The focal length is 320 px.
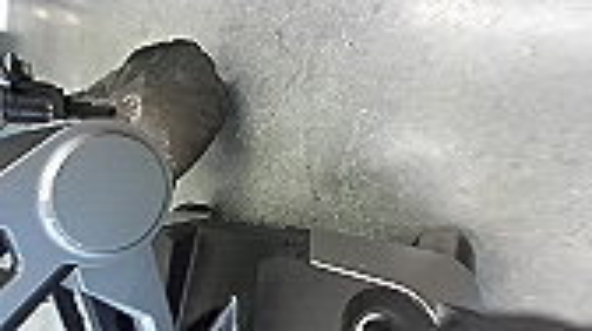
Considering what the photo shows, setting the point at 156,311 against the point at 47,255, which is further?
the point at 156,311

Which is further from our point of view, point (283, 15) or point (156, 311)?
point (283, 15)

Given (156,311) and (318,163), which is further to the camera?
(318,163)

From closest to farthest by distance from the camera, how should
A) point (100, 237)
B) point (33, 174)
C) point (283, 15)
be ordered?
point (33, 174), point (100, 237), point (283, 15)

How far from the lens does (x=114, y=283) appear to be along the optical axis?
0.873ft

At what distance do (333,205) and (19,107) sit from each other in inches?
22.53

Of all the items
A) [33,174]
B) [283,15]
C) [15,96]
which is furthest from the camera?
[283,15]

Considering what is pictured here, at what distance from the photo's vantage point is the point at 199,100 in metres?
0.636

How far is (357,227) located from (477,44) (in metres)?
0.379

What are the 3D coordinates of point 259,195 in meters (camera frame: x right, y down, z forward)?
(-0.086, 0.072, 0.761)

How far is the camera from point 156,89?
609 mm

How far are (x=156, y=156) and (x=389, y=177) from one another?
42.8 cm

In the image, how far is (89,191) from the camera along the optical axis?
0.239 m

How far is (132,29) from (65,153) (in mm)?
1066

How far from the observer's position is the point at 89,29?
50.38 inches

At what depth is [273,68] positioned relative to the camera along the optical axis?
2.448 feet

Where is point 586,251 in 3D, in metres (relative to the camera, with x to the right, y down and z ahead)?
(0.399, 0.119, 0.434)

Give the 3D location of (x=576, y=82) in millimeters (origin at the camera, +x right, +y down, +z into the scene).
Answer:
(397, -117, 448)

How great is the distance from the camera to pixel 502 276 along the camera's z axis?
488 mm

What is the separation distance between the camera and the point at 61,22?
56.79 inches

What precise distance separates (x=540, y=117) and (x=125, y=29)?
1.241m

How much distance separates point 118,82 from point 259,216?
41.3 centimetres

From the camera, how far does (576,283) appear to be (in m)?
0.439
